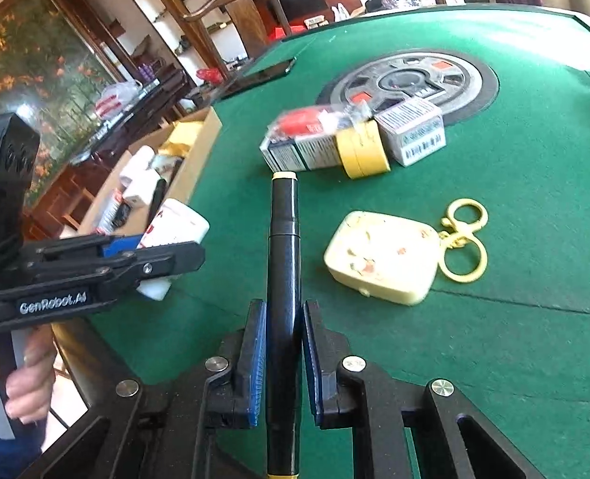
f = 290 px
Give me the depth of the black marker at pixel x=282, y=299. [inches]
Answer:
about 4.6 in
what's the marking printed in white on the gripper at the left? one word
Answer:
genrobot.ai
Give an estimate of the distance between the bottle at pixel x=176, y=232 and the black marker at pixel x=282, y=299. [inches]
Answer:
about 3.6 in
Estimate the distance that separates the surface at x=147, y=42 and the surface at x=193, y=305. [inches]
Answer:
about 143.9 in
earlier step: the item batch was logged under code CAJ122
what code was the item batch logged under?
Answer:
CAJ122
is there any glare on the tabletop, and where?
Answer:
yes, toward the upper right
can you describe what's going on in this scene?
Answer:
a gripper is holding a slim black stick with yellow ends upright over a green tabletop, while a second hand-held gripper on the left grips a white container. small boxes, a yellow cylinder, a cream-yellow case and yellow-handled scissors are on the table. there's an open cardboard box of items on the left and wooden furniture in the background.
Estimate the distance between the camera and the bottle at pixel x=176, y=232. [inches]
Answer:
about 6.7 in
